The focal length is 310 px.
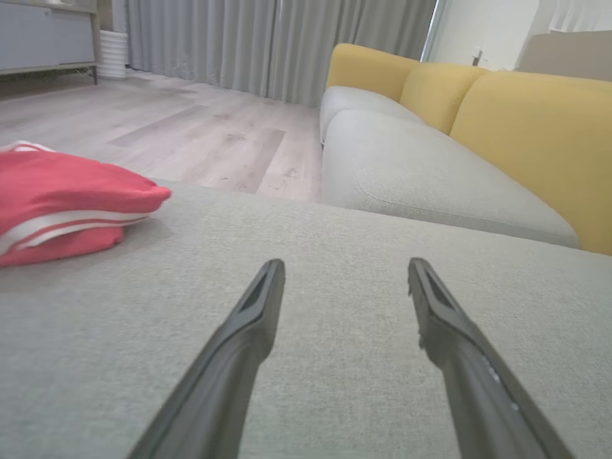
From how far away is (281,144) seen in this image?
2005 millimetres

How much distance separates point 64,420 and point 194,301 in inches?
3.71

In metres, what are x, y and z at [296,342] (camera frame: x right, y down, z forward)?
(-0.006, 0.077, 0.211)

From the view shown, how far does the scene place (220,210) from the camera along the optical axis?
0.366m

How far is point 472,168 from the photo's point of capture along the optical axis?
82.4 cm

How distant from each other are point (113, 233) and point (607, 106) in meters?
1.046

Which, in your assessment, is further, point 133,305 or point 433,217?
point 433,217

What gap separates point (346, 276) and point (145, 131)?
5.979 ft

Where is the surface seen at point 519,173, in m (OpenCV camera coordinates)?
(0.697, -0.187, 0.944)

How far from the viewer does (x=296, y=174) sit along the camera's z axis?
158.6 cm

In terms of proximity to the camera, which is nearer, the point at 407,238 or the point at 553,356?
the point at 553,356

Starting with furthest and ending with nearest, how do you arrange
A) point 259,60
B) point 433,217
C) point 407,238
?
1. point 259,60
2. point 433,217
3. point 407,238

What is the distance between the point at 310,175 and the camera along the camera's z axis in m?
1.613

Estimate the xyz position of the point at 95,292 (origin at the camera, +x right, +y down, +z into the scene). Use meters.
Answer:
(-0.146, 0.045, 0.231)

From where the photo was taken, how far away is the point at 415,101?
2149mm

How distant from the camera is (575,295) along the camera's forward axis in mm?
302

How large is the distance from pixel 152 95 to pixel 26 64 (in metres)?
0.803

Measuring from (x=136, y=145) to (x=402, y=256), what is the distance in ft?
5.249

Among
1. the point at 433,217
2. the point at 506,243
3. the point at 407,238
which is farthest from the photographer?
the point at 433,217

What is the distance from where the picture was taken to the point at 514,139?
1.003 metres

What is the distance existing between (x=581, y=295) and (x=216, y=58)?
3850 mm

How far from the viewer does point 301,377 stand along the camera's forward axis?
18.9 centimetres

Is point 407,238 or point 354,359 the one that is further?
point 407,238
